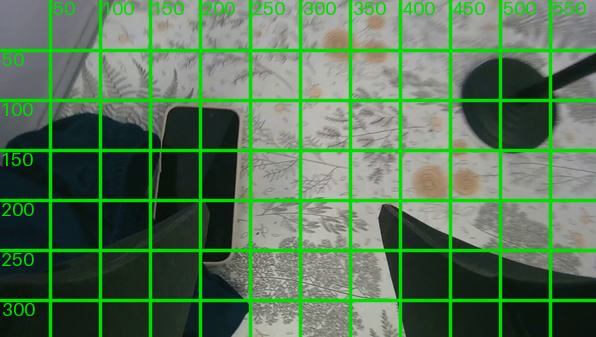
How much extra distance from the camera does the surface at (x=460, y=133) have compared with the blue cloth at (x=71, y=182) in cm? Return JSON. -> {"result_cm": 10.9}
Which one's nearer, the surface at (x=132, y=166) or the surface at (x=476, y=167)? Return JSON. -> {"result": "surface at (x=132, y=166)"}
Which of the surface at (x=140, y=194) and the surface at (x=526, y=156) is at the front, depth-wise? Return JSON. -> {"result": "surface at (x=140, y=194)"}
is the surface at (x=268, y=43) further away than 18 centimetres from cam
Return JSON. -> {"result": true}
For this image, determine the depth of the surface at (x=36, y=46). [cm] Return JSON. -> {"result_cm": 28.1}
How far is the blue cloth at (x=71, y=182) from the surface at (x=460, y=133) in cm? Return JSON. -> {"result_cm": 37.3}
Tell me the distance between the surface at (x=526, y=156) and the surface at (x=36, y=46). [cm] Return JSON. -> {"result_cm": 51.9}
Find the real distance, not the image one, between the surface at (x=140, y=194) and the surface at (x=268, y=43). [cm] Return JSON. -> {"result_cm": 20.1}
